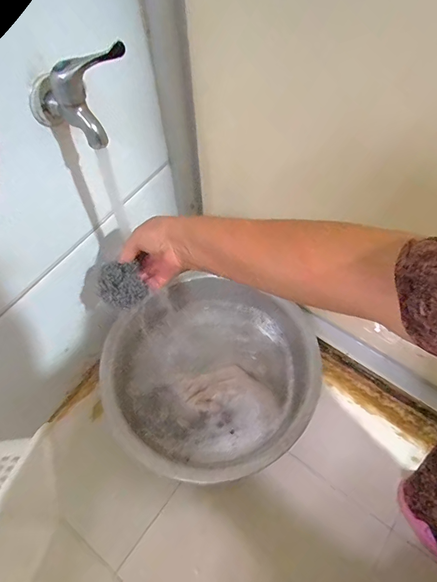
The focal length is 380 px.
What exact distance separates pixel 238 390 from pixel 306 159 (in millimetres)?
384

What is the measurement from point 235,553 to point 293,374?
28.3 centimetres

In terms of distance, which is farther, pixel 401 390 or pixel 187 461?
pixel 401 390

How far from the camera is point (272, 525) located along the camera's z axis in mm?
581

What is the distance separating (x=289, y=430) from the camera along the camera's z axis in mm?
573

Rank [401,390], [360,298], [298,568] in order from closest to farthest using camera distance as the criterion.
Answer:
[360,298]
[298,568]
[401,390]

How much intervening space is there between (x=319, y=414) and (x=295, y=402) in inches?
3.39

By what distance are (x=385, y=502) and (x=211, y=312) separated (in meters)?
0.421

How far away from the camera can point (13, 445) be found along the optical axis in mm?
390

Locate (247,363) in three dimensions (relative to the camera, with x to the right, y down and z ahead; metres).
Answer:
(0.050, 0.128, 0.673)

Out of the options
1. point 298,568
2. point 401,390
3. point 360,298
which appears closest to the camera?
point 360,298

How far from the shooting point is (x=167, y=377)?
0.669 metres

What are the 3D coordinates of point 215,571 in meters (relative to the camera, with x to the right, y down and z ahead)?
(-0.005, 0.411, 0.561)

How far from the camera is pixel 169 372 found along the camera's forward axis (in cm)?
67.3

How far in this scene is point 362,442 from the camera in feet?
2.109

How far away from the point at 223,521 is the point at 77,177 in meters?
0.536

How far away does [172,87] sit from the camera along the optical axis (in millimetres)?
511

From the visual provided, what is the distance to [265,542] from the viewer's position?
0.575m

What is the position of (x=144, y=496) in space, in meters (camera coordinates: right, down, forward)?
(-0.116, 0.326, 0.605)

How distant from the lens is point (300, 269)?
345 mm

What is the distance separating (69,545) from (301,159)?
0.678 metres

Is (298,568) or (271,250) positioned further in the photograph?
(298,568)
